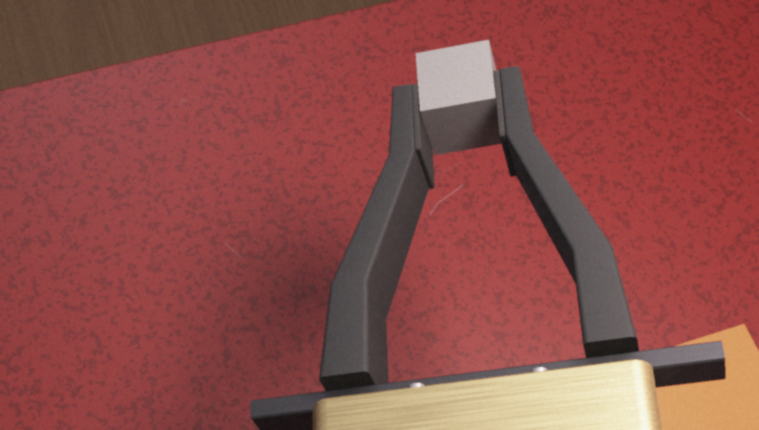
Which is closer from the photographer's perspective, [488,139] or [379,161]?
[488,139]

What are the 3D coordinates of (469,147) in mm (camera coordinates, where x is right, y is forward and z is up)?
(29, 431, 22)

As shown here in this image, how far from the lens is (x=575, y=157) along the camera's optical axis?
0.602m

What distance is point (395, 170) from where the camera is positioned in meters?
0.404

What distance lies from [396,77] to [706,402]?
20.5cm

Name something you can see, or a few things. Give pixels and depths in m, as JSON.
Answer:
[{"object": "block", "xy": [458, 97], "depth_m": 0.413}]

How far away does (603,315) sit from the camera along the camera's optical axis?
35.8cm

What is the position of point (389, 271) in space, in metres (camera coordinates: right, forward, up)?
(0.003, 0.400, -0.017)

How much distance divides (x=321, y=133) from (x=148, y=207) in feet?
0.280

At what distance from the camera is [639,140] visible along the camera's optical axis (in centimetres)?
60.9

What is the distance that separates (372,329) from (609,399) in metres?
0.073

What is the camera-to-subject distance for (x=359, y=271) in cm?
38.5

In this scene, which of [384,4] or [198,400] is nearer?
[198,400]

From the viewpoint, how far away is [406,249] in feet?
1.353

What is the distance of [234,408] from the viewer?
533mm

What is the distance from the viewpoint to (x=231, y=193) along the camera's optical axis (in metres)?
0.583

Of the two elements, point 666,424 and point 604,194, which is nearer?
point 666,424

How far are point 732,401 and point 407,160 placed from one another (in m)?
0.214
